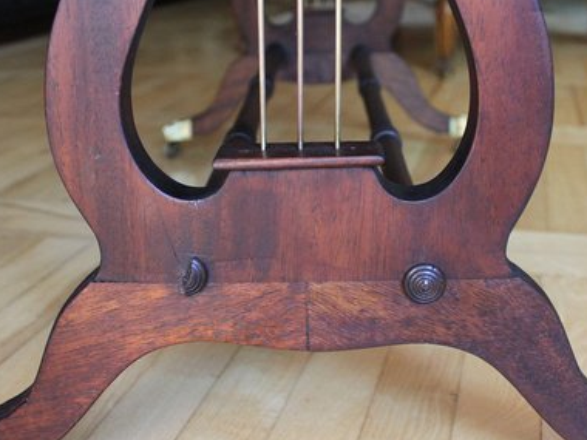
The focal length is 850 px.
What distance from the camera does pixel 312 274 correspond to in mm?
479

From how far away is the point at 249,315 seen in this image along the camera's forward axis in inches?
19.0

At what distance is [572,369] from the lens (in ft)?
1.57

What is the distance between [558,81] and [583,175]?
0.70 metres

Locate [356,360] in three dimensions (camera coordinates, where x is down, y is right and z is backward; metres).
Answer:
(0.11, 0.05, -0.66)

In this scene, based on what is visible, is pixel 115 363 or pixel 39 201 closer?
pixel 115 363

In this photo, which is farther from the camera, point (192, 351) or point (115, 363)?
point (192, 351)

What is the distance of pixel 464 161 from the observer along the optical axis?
1.49 feet

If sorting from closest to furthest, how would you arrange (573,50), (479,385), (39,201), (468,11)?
1. (468,11)
2. (479,385)
3. (39,201)
4. (573,50)

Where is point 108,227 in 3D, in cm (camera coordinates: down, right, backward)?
(0, -10, -47)

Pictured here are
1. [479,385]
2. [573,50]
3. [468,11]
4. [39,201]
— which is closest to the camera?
[468,11]

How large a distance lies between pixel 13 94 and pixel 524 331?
1.45m

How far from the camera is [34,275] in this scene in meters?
0.84

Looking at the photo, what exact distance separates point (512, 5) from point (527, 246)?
49 centimetres

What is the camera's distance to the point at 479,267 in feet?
1.54

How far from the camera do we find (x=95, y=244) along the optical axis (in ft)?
3.02

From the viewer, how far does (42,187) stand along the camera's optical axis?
3.67ft

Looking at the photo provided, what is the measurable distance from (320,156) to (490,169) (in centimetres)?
9

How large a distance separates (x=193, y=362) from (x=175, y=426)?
94 mm

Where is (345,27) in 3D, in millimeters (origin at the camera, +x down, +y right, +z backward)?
(-277, 74, -1220)

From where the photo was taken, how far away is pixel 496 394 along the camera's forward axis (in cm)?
60

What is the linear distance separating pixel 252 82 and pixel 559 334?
63cm

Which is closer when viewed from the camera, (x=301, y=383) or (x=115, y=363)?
(x=115, y=363)
